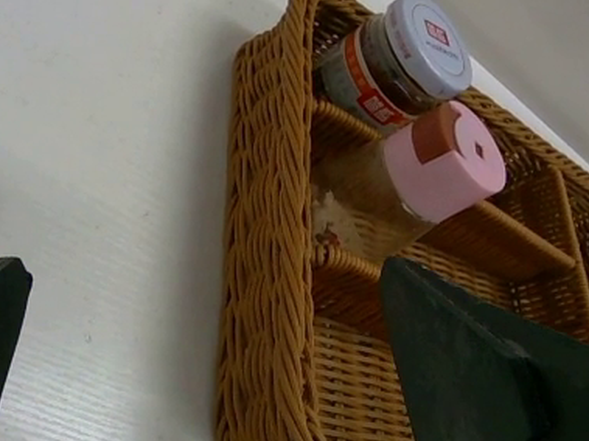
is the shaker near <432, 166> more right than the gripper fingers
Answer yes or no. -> Yes
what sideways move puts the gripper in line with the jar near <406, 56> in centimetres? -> Right: 10.0 cm
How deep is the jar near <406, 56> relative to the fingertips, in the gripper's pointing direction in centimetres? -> Roughly 17.1 cm
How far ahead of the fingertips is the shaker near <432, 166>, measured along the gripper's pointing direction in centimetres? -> Roughly 9.6 cm
